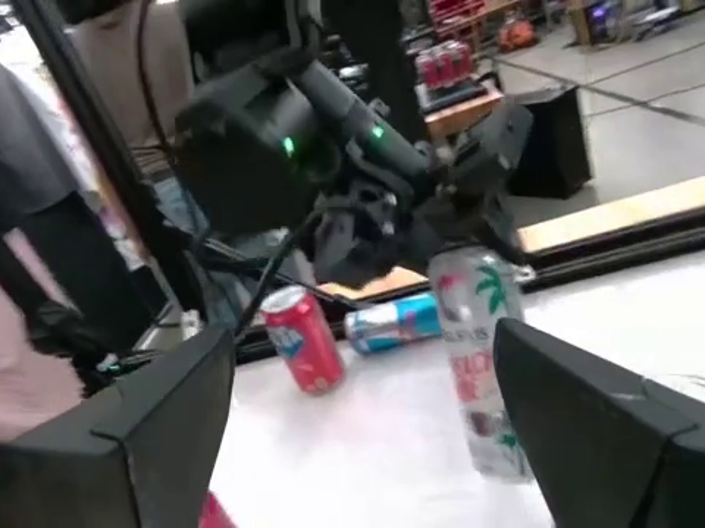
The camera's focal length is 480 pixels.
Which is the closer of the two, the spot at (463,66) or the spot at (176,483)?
The spot at (176,483).
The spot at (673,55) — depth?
14.0 feet.
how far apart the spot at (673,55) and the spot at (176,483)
17.6 feet.
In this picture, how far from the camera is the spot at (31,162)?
8.1 feet.
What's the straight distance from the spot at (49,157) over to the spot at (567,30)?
17.6 feet.
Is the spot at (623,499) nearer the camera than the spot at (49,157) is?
Yes.
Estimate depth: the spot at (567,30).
17.8 feet.
